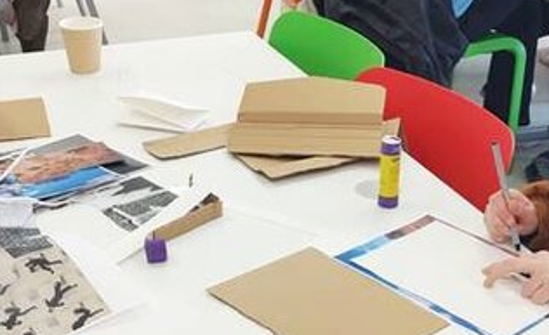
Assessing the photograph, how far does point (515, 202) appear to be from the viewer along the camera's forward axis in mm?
1376

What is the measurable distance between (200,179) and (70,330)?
45cm

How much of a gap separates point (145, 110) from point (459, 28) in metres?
1.34

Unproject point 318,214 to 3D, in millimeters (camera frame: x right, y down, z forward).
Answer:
(68, 72, 1394)

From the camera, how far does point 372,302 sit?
116 cm

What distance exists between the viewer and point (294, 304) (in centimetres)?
116

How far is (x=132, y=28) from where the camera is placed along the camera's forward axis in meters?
4.49

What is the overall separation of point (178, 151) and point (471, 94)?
2.30 metres

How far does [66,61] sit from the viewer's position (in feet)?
6.70

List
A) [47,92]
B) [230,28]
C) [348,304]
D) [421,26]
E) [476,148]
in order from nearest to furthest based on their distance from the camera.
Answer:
1. [348,304]
2. [476,148]
3. [47,92]
4. [421,26]
5. [230,28]

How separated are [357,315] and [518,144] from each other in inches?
90.0

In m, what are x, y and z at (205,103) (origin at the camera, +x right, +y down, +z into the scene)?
(-0.14, -0.13, 1.83)

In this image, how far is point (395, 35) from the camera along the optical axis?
2.57 m

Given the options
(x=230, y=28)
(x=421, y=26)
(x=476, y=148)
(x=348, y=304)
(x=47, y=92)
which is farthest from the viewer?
(x=230, y=28)

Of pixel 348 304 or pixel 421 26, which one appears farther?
pixel 421 26

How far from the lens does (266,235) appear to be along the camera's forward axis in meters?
1.34

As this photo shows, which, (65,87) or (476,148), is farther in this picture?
(65,87)

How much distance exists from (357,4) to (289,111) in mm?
1127

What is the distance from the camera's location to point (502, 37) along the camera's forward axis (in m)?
3.09

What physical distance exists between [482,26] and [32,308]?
89.4 inches

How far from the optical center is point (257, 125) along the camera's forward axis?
1.62 metres

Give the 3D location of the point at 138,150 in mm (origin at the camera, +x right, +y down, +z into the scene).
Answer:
(-241, -30, 1627)

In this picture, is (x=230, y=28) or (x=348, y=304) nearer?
(x=348, y=304)
